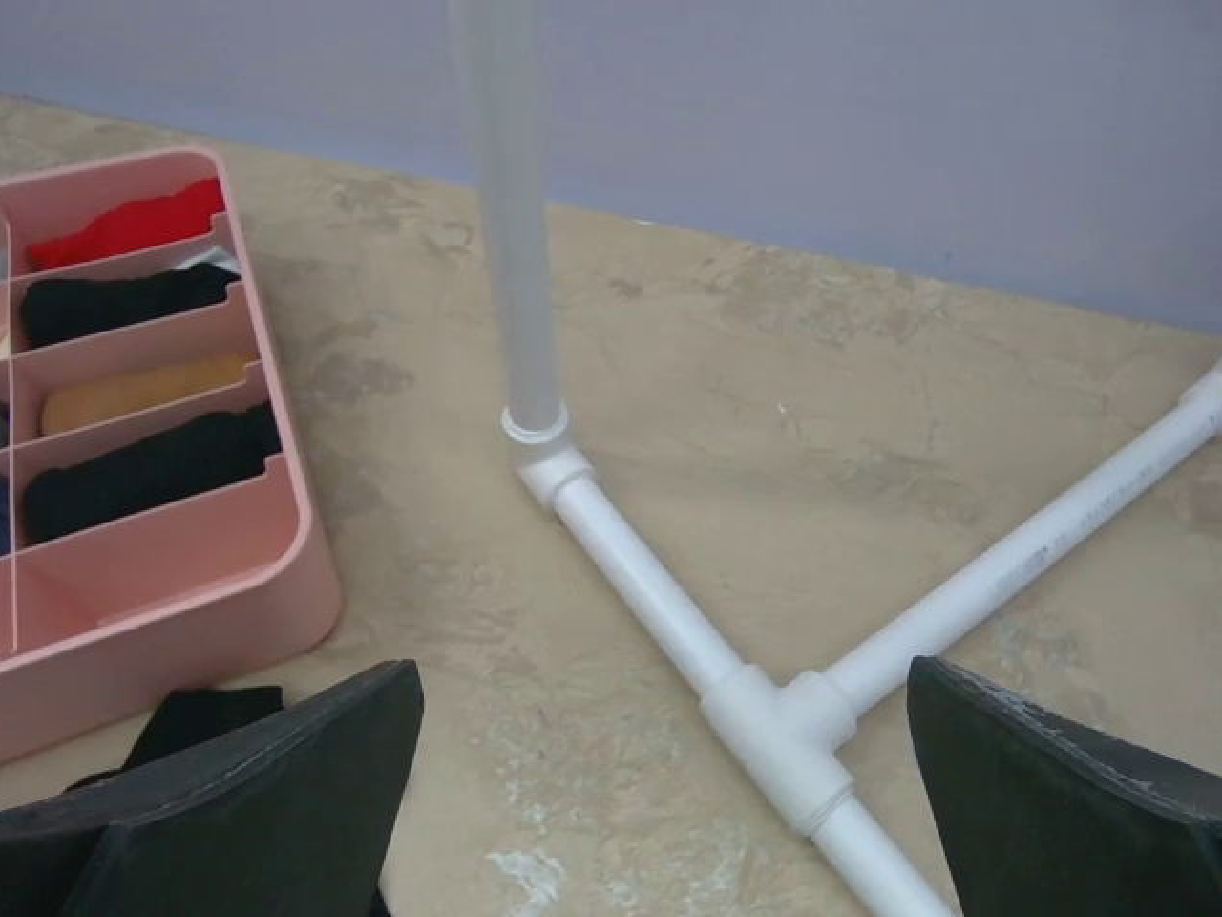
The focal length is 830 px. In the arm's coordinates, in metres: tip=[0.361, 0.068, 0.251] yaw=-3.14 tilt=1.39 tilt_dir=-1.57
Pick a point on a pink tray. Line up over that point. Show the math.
Pink tray: at (25, 648)
Going straight down, the gripper lands at: (643, 914)
Error right in the picture ~ -0.245 m
Error up in the picture ~ 0.081 m
Picture right, in the arm's axes = (cos(yaw), sin(yaw)) = (cos(-3.14), sin(-3.14)) = (-1.000, -0.002)
Picture up, in the arm's axes = (-sin(yaw), cos(yaw)) = (0.002, -1.000)
Move = error right * picture right + error up * picture up = -0.245 * (-1.000, -0.002) + 0.081 * (0.002, -1.000) = (0.245, -0.081) m
New position = tip + move = (0.361, 0.068) + (0.245, -0.081) = (0.606, -0.013) m
Length of the move = sqrt(0.245**2 + (-0.081)**2) = 0.258 m
Lined up already (within 0.02 m)? 0.258 >= 0.02, so no
